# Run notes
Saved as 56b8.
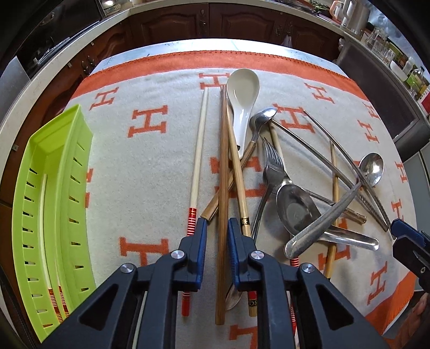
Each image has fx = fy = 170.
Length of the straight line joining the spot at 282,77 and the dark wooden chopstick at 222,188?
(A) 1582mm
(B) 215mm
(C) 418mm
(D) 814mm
(B)
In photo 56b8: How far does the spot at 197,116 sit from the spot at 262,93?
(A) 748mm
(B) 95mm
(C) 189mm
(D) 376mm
(B)
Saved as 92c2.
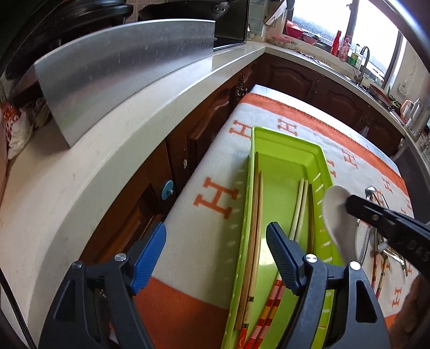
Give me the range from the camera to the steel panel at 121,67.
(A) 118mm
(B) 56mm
(A)
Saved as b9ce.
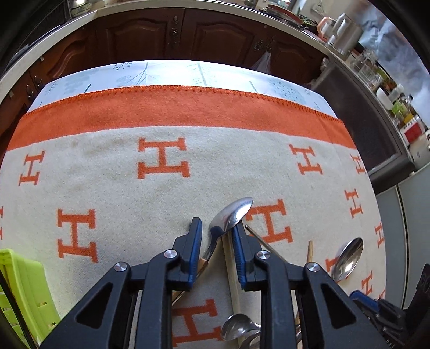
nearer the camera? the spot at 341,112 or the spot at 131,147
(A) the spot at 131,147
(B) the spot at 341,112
(A)
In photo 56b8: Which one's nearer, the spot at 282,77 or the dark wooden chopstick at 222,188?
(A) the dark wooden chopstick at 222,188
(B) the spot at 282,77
(A)
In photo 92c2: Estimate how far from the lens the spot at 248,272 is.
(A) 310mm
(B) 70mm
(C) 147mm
(C)
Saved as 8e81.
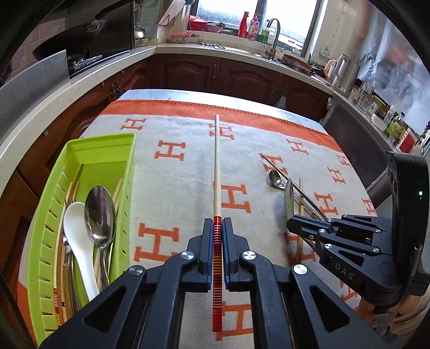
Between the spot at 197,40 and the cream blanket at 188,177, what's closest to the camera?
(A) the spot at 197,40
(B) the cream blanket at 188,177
(B)
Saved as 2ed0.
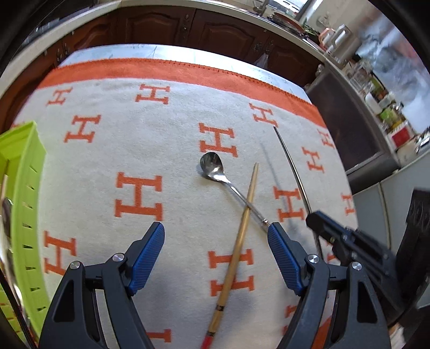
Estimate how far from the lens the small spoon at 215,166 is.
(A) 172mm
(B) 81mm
(A)
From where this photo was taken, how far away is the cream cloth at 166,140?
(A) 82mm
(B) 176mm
(B)
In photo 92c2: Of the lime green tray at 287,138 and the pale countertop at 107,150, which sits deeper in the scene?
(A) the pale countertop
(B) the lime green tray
(B)
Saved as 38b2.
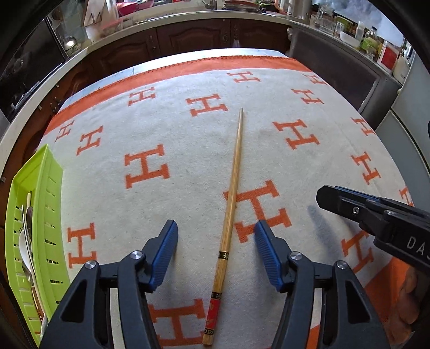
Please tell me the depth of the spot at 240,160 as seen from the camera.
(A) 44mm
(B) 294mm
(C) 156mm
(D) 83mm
(C)
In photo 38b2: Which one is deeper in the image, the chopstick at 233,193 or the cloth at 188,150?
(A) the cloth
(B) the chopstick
(A)
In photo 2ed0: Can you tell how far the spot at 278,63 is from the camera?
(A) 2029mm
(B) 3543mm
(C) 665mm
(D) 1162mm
(C)
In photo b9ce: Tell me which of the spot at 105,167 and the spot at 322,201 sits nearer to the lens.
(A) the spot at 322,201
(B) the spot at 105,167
(B)
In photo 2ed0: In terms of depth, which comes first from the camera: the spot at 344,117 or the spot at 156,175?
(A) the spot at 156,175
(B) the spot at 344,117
(A)
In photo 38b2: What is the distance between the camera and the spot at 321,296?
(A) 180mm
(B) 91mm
(B)
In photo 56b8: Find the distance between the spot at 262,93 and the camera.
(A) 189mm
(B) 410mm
(A)
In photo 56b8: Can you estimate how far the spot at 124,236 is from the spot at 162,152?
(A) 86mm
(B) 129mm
(A)
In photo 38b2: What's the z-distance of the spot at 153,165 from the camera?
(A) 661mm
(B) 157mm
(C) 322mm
(B)
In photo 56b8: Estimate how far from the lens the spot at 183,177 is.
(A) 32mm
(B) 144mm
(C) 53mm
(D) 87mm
(B)
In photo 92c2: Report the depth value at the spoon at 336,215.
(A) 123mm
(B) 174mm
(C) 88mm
(A)
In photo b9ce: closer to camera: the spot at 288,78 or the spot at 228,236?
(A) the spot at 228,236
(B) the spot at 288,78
(A)
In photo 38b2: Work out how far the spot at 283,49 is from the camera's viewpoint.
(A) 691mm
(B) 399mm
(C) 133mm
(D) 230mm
(A)
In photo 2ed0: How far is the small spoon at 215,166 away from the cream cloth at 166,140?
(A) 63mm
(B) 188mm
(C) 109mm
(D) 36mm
(A)
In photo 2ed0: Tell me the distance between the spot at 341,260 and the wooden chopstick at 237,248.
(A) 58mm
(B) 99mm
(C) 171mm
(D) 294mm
(B)
